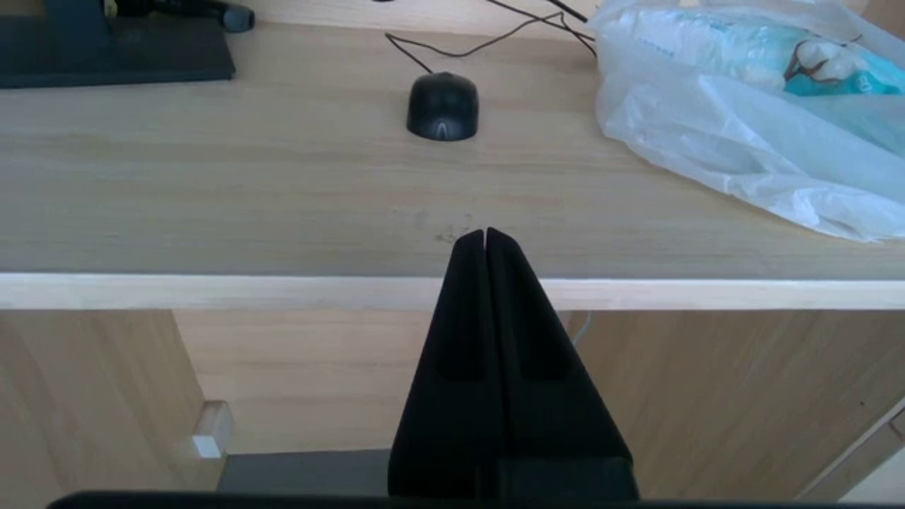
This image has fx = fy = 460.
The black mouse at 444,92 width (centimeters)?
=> 5
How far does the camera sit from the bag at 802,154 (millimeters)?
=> 264
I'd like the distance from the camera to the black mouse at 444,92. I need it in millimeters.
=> 332
